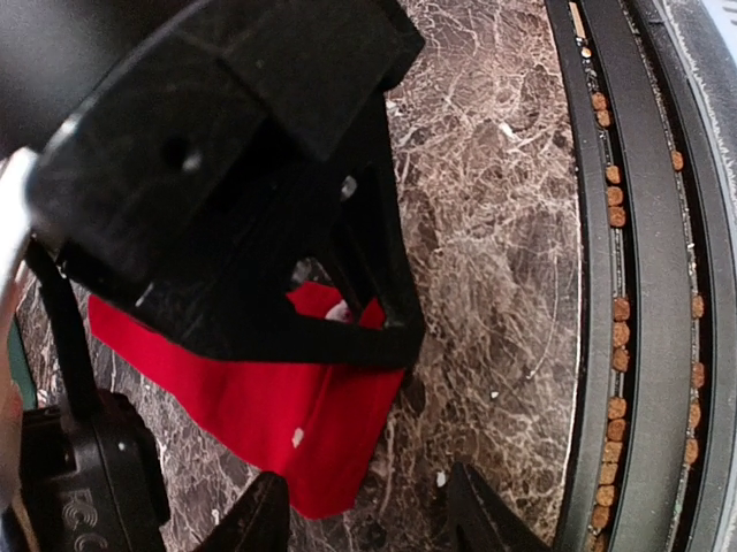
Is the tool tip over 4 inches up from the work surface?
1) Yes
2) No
2)
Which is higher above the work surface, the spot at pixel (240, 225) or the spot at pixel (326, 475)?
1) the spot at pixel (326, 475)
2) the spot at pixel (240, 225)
2)
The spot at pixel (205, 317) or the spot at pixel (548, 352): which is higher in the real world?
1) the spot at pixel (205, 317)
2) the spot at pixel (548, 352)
1)
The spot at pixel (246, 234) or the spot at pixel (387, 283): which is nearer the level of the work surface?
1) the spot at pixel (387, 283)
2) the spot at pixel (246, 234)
1)
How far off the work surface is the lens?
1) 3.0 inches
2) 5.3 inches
2)
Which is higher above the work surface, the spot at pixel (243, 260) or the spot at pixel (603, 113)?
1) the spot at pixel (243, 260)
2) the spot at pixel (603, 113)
1)
